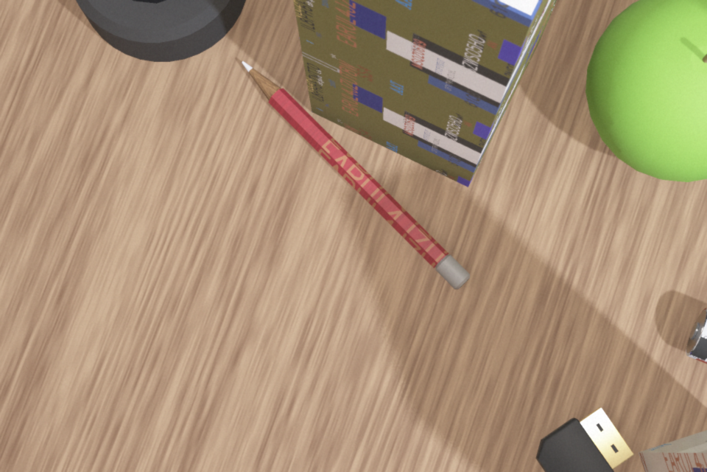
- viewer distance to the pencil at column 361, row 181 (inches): 21.7
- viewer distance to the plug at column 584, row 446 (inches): 20.9
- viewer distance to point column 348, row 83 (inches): 19.3
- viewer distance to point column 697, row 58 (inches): 19.4
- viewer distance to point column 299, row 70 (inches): 22.3
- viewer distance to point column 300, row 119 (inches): 21.8
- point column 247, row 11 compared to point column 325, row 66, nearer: point column 325, row 66
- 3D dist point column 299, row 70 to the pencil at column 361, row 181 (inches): 2.2
